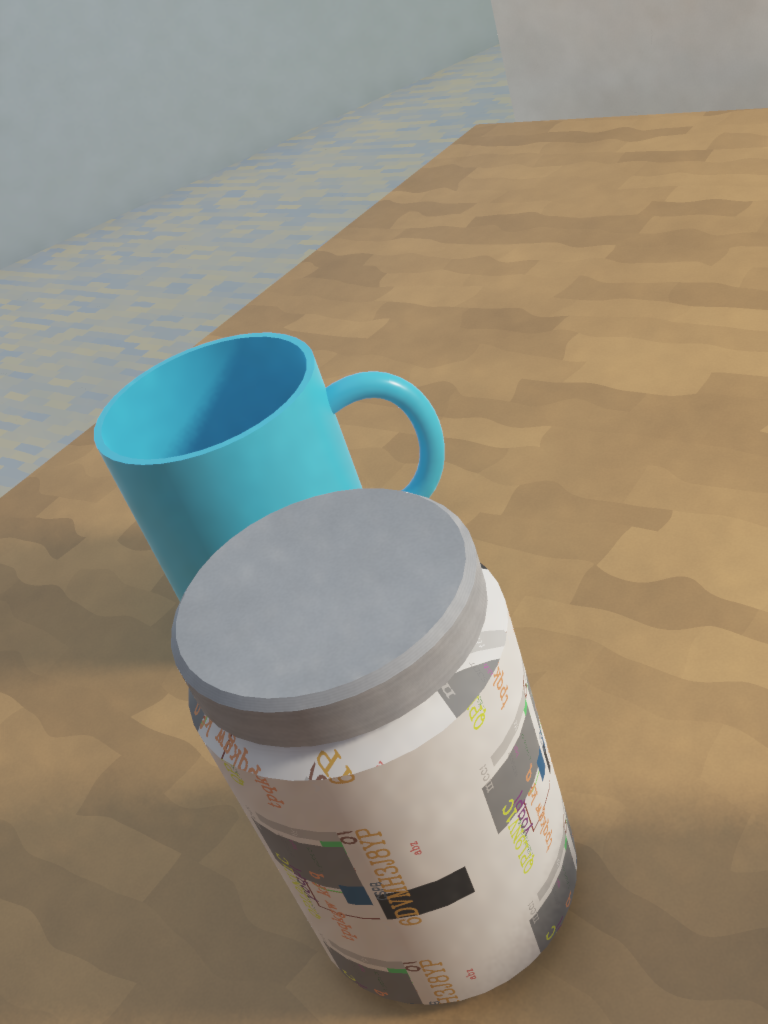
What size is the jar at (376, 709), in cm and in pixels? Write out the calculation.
Actual size ≈ 13.4 cm
Edges: (268, 515), (522, 969)
Size in the image = √((522 − 268)² + (969 − 515)²) = 520 px
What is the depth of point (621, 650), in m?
0.356
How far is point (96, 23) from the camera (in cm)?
327.2
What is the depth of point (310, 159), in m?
3.449
